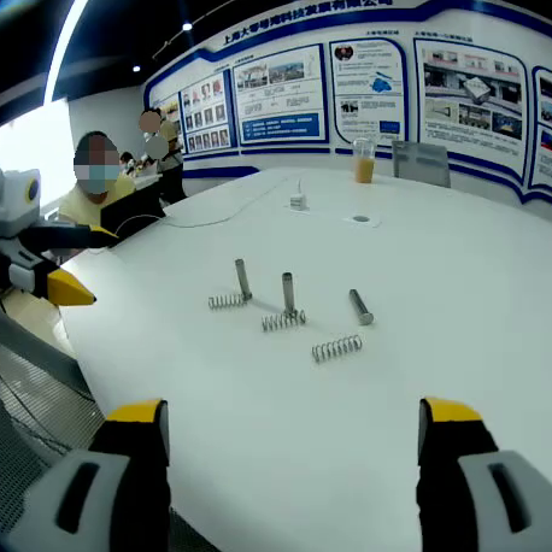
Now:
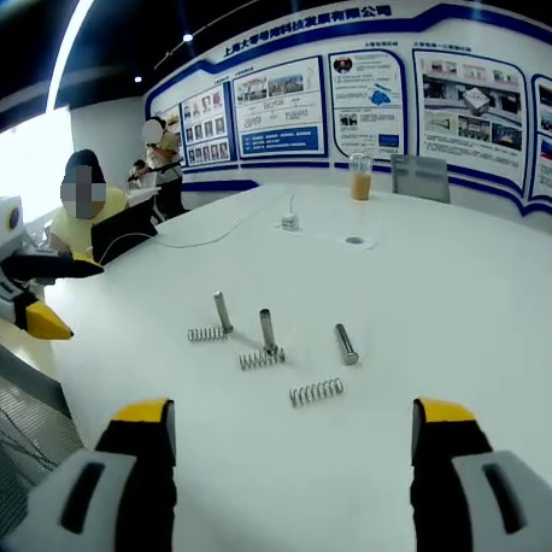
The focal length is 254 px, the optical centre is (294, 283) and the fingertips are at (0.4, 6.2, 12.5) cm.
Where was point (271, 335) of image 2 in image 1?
[292, 299]
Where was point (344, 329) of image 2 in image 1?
[357, 294]
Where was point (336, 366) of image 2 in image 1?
[353, 327]
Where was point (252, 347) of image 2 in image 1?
[272, 311]
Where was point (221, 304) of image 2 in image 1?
[241, 270]
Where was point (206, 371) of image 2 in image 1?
[227, 336]
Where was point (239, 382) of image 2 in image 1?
[259, 344]
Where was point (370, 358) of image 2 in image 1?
[382, 321]
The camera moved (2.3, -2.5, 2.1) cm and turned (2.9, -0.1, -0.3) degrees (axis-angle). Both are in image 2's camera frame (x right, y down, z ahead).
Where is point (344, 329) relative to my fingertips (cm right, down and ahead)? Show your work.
In image 1: (357, 294)
Lens distortion: small
Without the rotation = (357, 294) rotated by (-2.9, 0.1, 0.3) degrees = (358, 307)
Parallax in y = 307 - 329 = -22 px
Pixels from centre = 307 - 283 = 24 px
Depth = (focal length · move down - pixels from centre · move ahead) / parallax = (254 · (-2.5) - 24 · 2.1) / (-22) = (-635 - 50.4) / (-22) = -685.4 / (-22) = 31.2 cm
Right of the camera ≈ 6.2 cm
Down from the camera ≈ 5.8 cm
From the fingertips = (right, down, depth) - fingertips = (6.2, 5.8, 31.2) - (0.4, 6.2, 12.5) = (5.8, -0.4, 18.7) cm
Between the fingers? no
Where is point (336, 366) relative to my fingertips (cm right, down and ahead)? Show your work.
In image 1: (353, 327)
Lens distortion: too large to triangulate
Estimated depth ≈ 26.4 cm
Right of the camera ≈ 4.6 cm
Down from the camera ≈ 9.1 cm
From the fingertips = (right, down, depth) - fingertips = (4.6, 9.1, 26.4) - (0.4, 6.2, 12.5) = (4.2, 2.9, 13.9) cm
Between the fingers? no
